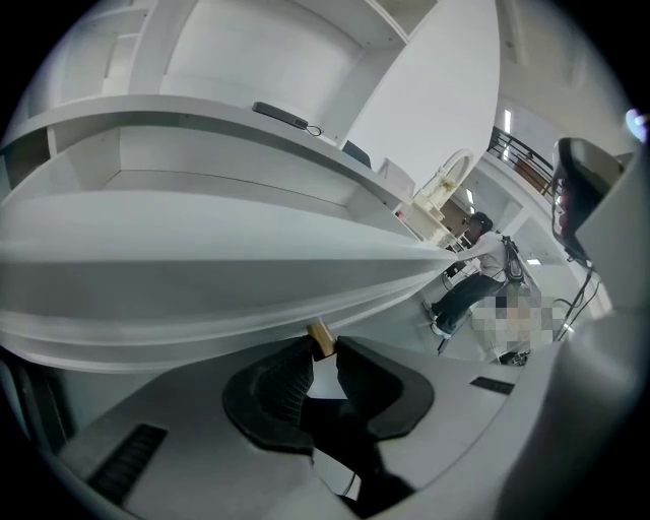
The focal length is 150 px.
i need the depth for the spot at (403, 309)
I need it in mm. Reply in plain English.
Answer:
The spot at (403, 309) lies at roughly 1283 millimeters from the camera.
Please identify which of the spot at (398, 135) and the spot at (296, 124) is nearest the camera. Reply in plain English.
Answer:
Comparing how far the spot at (398, 135) and the spot at (296, 124) are from the camera, the nearer is the spot at (296, 124).
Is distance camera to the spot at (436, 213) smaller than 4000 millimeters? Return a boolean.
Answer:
True
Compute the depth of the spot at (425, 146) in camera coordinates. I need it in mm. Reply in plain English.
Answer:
The camera sees the spot at (425, 146) at a depth of 897 millimeters.
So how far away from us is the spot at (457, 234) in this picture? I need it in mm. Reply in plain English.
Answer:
Measured from the camera, the spot at (457, 234) is 5395 millimeters away.
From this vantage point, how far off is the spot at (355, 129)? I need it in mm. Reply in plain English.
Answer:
The distance from the camera to the spot at (355, 129) is 665 millimeters.
